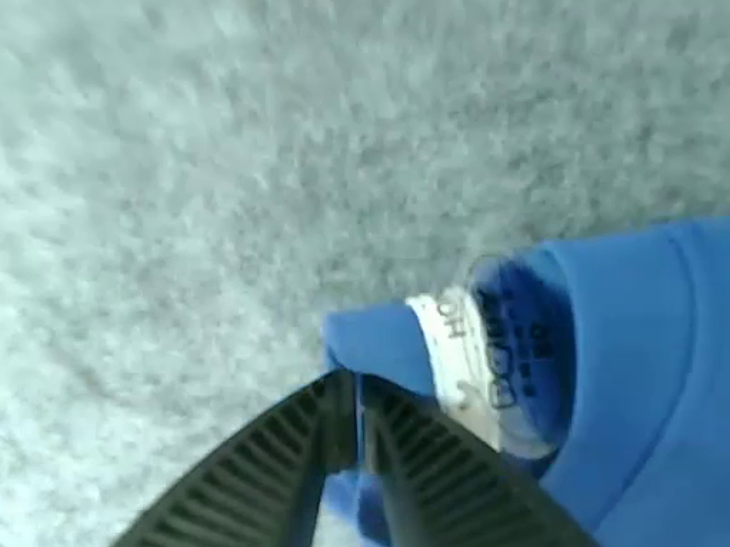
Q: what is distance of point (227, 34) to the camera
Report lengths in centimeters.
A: ~11.8 centimeters
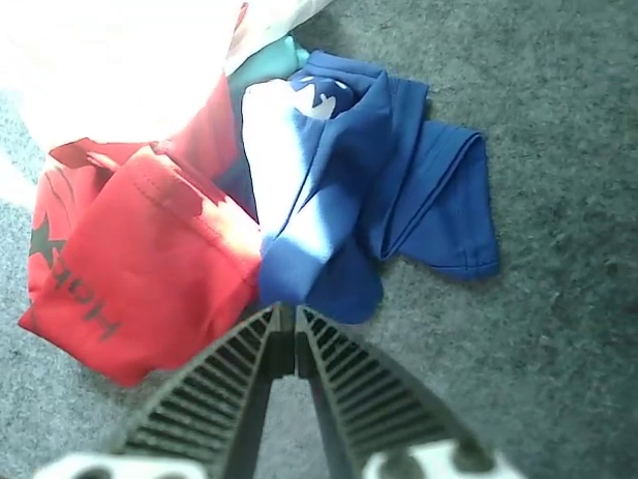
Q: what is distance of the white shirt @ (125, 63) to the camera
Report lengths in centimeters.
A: ~20.5 centimeters
